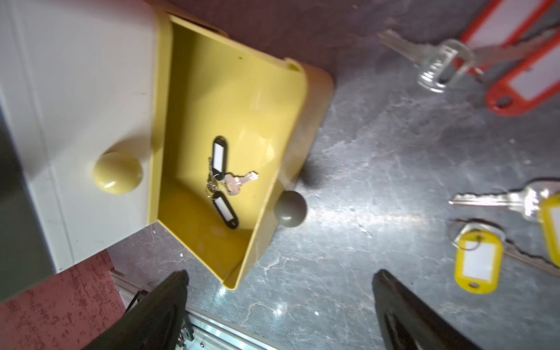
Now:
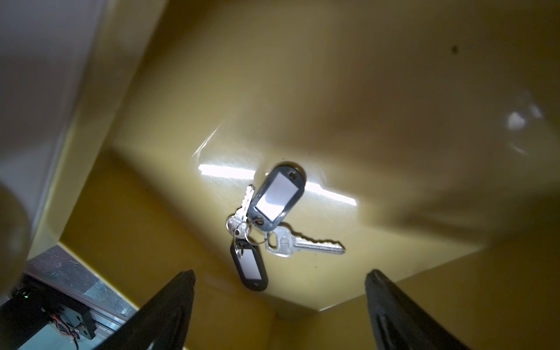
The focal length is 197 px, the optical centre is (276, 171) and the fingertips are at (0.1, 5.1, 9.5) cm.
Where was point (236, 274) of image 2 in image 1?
[222, 220]
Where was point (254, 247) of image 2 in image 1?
[222, 194]
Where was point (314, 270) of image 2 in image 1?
[254, 199]
